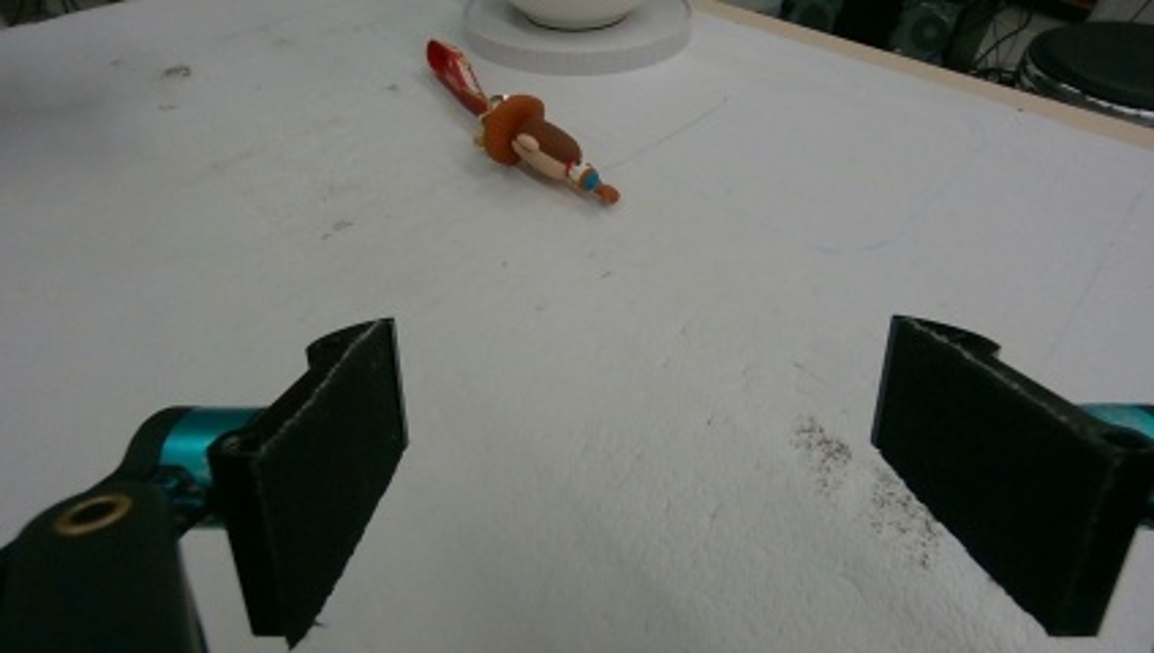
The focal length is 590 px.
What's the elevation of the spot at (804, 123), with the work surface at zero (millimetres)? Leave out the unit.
0
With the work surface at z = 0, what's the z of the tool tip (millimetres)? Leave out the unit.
76
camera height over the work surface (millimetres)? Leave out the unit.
161
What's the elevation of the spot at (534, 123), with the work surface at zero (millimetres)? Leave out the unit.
26
